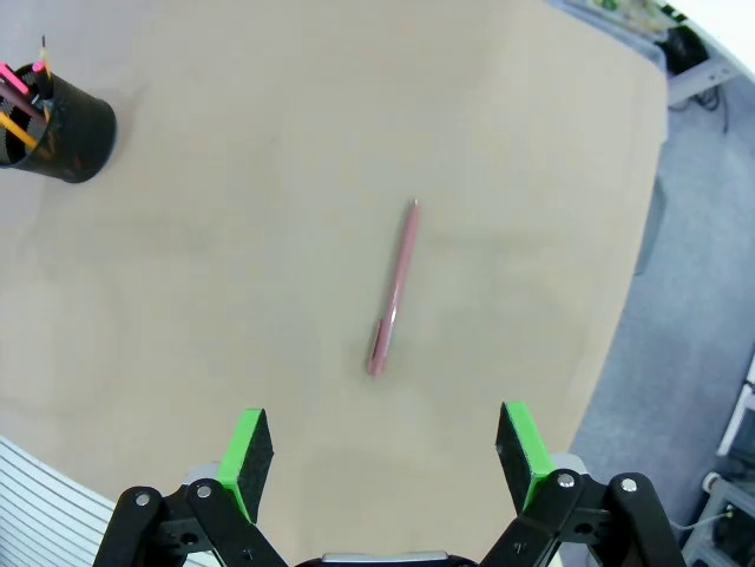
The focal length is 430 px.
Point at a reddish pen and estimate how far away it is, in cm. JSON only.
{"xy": [386, 324], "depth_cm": 33.5}
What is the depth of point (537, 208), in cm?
33.5
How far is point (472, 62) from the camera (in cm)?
32.2
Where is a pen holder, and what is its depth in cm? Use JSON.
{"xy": [72, 150], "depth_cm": 26.6}
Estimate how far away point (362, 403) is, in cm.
34.4
